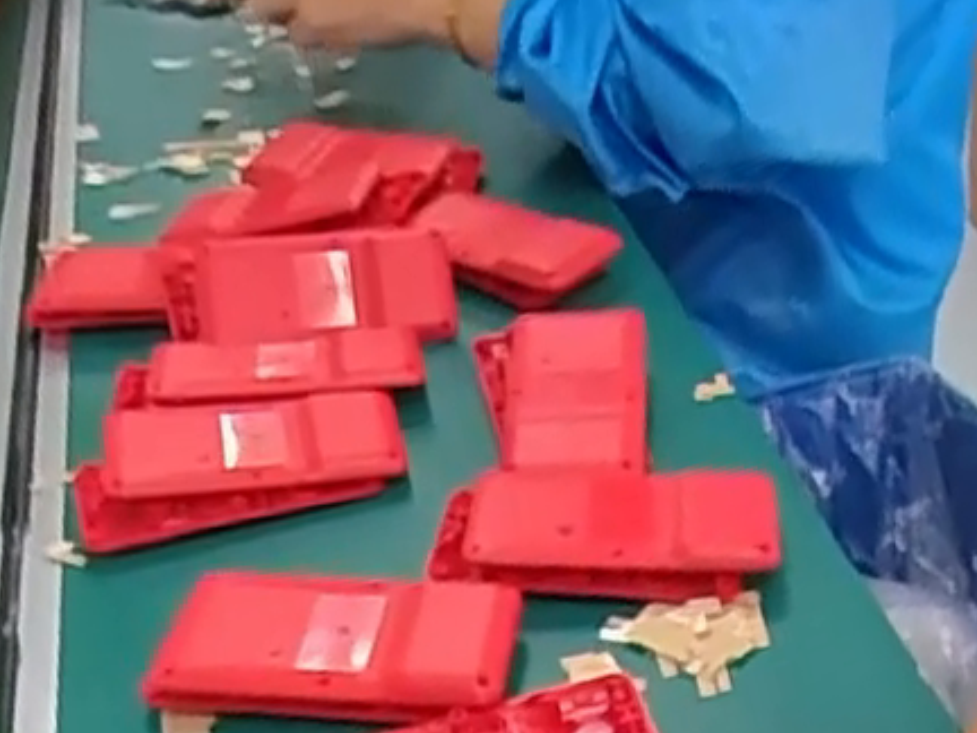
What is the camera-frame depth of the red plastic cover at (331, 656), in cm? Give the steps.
Edge pixels: (161, 640), (514, 656)
Real size across the line of sight ~ 12.9 cm
Apparent size = sqrt((514 - 161)**2 + (656 - 640)**2) = 353 px
Focal length ~ 1480 px
Distance from the camera = focal length * real size / apparent size = 1480 * 12.9 / 353 = 54.1 cm
